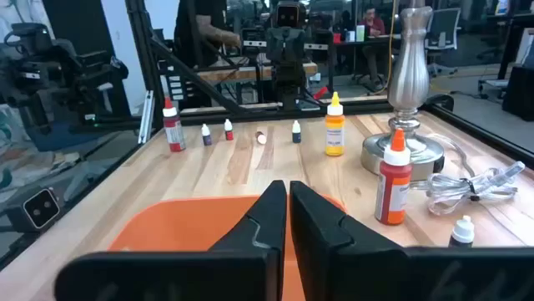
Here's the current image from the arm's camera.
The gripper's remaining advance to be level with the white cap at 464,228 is 12.7 cm.
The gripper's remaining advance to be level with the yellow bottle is 38.4 cm.
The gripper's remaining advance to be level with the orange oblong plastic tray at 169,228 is 13.7 cm.
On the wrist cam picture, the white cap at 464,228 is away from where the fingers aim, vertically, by 11.1 cm down.
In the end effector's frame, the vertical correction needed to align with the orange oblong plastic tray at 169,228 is 11.9 cm down.
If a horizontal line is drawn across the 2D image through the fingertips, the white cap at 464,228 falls below it.
